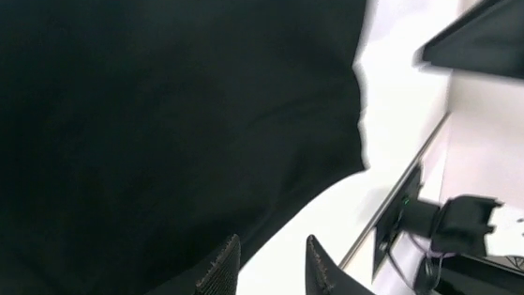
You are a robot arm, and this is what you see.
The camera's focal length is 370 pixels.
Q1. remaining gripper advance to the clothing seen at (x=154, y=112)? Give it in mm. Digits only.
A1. 64

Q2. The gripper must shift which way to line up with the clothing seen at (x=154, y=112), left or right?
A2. left

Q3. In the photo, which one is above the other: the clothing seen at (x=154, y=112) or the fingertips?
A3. the clothing seen at (x=154, y=112)

